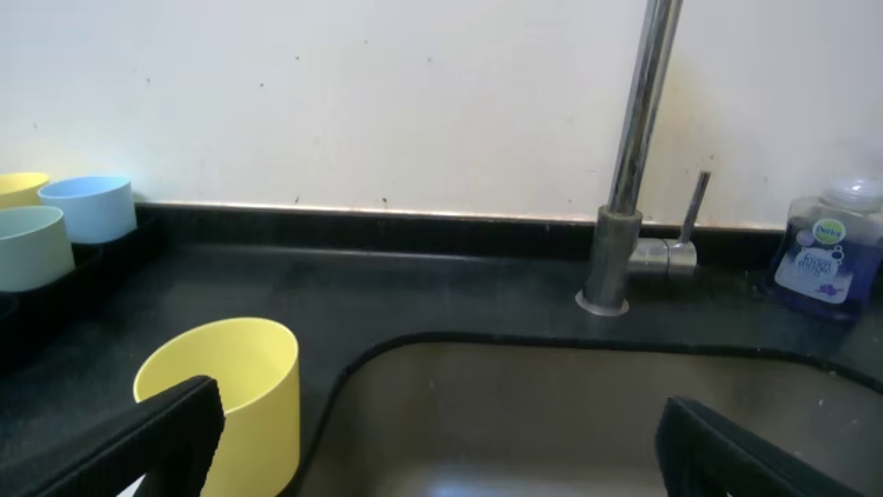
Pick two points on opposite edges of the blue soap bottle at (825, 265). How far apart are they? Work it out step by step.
Real size: about 12.7 cm
Endpoints: (809, 313), (855, 178)
Apparent size = sqrt((855 - 809)^2 + (313 - 178)^2) = 143 px
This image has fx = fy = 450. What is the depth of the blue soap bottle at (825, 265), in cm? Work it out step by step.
Distance from the camera = focal length * real size / apparent size = 450 * 12.7 / 143 = 40.0 cm
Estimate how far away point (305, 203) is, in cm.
52.3
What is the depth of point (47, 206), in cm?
44.2
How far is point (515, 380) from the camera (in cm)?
39.6
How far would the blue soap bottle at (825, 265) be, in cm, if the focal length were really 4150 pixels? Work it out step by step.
Distance from the camera = focal length * real size / apparent size = 4150 * 12.7 / 143 = 368.6 cm
